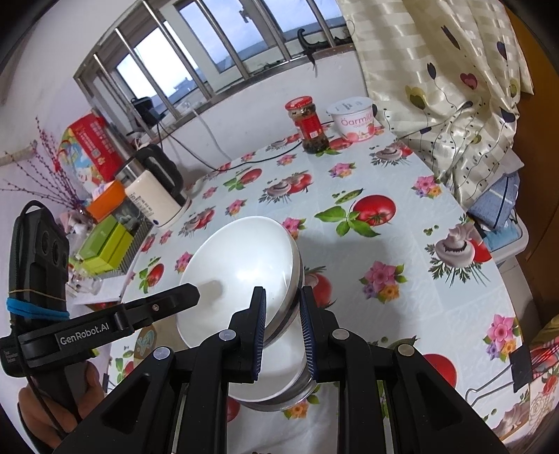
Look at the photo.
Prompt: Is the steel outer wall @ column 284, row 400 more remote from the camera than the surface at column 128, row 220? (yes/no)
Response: No

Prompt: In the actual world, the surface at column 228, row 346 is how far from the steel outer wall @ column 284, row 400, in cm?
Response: ~14.6 cm

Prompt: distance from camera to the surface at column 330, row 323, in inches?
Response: Maybe 3.4 in.

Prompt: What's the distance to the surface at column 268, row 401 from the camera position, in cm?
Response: Somewhere near 15.9 cm.

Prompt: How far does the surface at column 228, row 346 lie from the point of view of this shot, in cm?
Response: Somewhere near 7.0 cm.

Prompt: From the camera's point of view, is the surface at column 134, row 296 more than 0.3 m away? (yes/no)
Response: Yes

